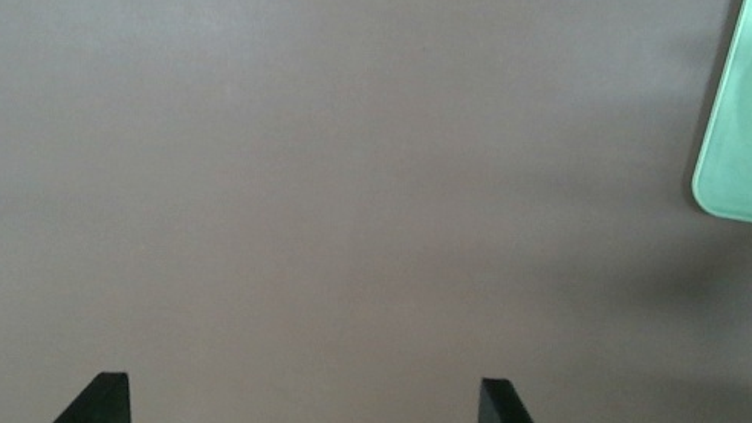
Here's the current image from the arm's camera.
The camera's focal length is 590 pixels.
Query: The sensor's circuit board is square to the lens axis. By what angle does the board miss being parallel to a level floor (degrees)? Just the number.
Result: 11
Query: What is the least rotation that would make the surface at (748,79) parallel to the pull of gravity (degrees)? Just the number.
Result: 90
